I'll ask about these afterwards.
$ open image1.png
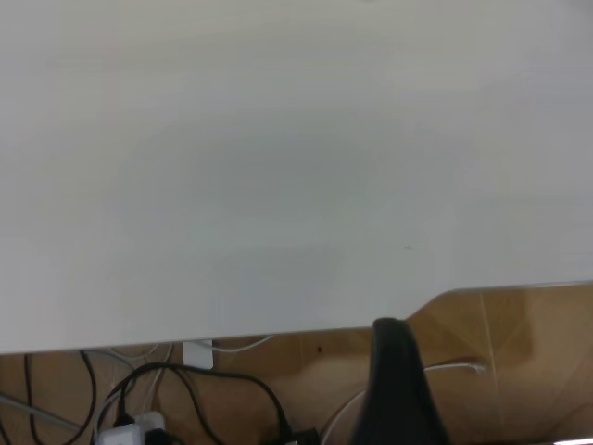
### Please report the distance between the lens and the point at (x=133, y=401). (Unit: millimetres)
about 1373mm

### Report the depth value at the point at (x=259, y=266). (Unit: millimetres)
about 447mm

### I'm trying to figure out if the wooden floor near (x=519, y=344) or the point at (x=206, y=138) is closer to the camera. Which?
the point at (x=206, y=138)

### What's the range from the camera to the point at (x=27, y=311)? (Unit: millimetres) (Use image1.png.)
about 436mm

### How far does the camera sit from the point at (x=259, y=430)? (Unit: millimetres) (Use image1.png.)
about 1355mm

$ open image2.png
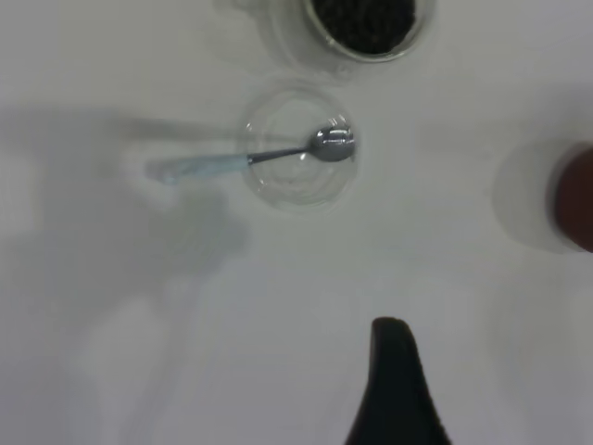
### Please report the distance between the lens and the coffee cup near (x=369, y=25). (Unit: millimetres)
about 347mm

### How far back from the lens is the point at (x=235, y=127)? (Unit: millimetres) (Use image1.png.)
about 478mm

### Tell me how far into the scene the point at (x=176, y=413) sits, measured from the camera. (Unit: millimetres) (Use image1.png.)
about 1366mm

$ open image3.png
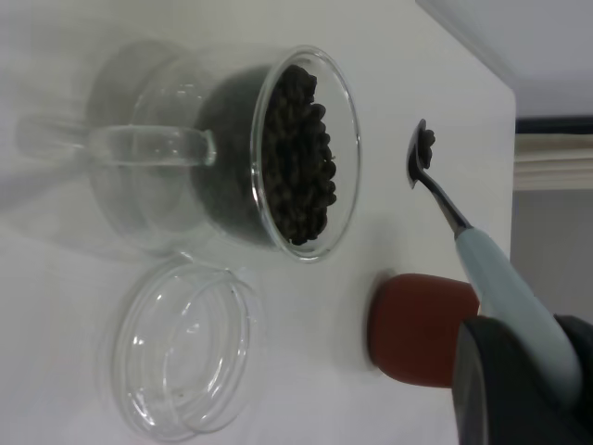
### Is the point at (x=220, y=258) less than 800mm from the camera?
yes

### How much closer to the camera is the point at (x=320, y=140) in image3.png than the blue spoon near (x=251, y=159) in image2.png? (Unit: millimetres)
141mm

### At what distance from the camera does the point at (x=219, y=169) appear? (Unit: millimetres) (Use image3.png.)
about 232mm

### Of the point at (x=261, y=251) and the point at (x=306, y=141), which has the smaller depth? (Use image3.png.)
the point at (x=306, y=141)

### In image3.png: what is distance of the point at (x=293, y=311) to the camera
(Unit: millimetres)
about 377mm

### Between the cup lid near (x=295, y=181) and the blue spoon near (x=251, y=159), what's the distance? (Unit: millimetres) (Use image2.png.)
about 35mm

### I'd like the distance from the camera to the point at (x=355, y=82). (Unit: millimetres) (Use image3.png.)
about 443mm

